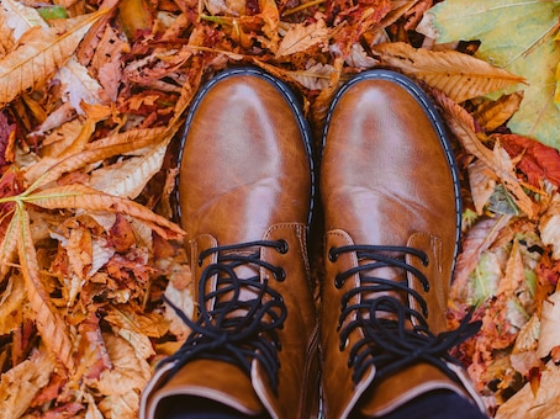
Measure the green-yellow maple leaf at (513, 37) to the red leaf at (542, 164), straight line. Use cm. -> Around 10.4 centimetres.
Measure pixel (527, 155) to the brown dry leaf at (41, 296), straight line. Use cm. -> Around 40.3 centimetres.
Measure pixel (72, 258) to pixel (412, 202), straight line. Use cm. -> Around 28.0 centimetres.
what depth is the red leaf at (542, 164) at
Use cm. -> Roughly 68.1 centimetres from the viewpoint.
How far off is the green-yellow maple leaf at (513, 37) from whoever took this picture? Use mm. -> Roughly 671 millimetres.
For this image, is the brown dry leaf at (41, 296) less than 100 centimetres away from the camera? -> Yes.
